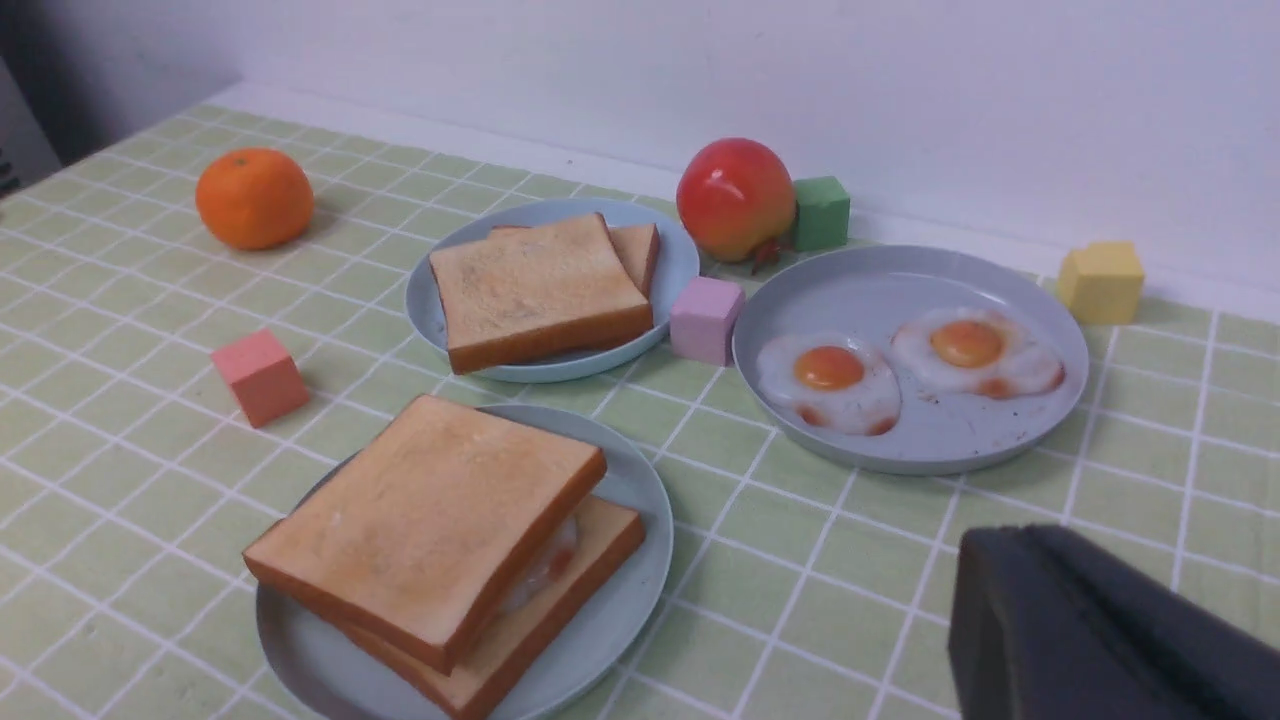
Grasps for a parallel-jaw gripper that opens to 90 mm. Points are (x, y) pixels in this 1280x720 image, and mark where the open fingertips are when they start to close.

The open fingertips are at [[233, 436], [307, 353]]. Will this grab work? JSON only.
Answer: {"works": true}

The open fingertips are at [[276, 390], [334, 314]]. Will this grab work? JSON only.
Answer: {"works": false, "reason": "finger_hits_object"}

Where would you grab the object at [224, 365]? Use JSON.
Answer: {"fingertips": [[216, 413], [312, 368]]}

